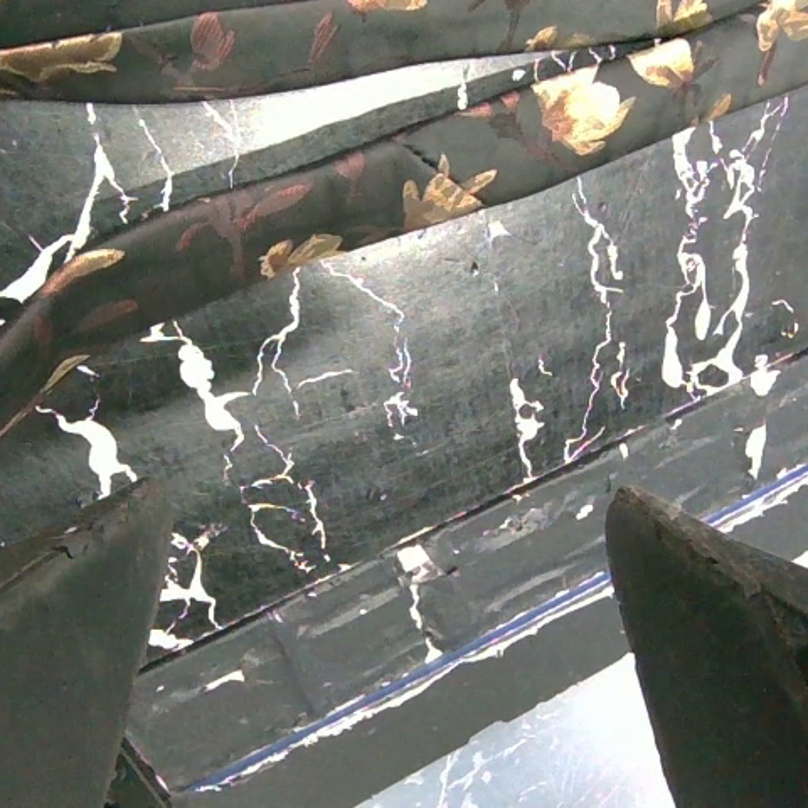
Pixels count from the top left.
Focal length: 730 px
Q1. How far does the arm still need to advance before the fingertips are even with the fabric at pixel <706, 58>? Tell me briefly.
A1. Roughly 127 mm.

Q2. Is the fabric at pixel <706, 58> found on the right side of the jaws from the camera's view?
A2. yes

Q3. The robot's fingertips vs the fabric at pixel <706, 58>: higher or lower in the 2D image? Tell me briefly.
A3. The robot's fingertips are lower in the 2D image.

